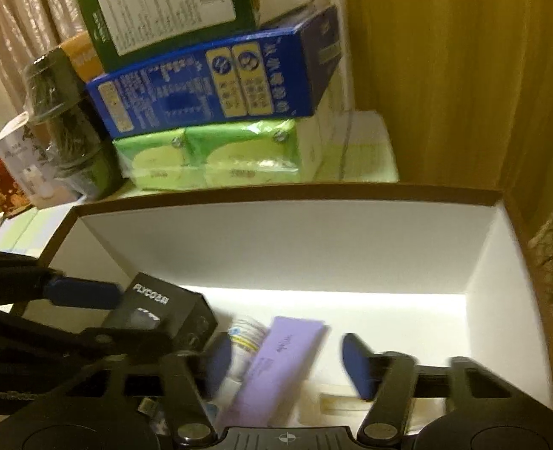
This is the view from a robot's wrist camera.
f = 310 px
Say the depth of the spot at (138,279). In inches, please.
roughly 10.5 inches
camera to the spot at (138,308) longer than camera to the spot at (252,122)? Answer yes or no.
no
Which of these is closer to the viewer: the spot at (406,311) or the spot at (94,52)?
the spot at (406,311)
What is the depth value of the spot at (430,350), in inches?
roughly 8.4 inches
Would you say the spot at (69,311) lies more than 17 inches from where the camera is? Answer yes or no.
no
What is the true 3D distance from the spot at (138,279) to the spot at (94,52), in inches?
roughly 13.3 inches
